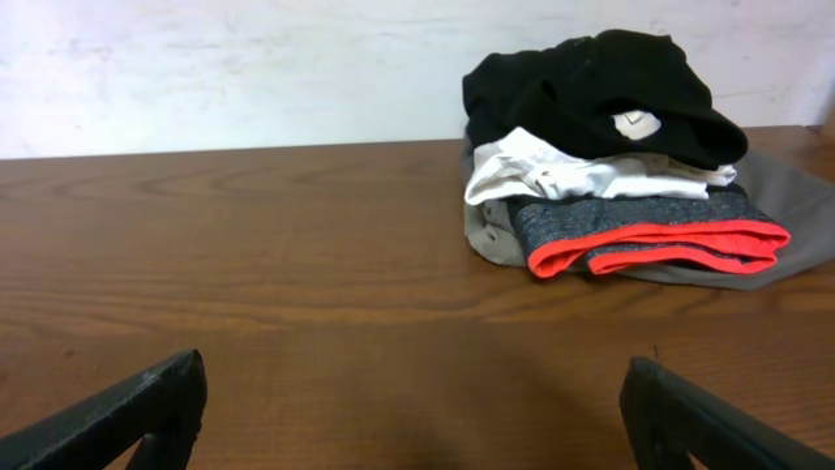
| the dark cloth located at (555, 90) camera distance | 12.5 in |
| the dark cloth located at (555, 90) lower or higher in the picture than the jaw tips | higher |
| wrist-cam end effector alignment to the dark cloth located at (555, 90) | 4.1 in right, 1.5 in up |
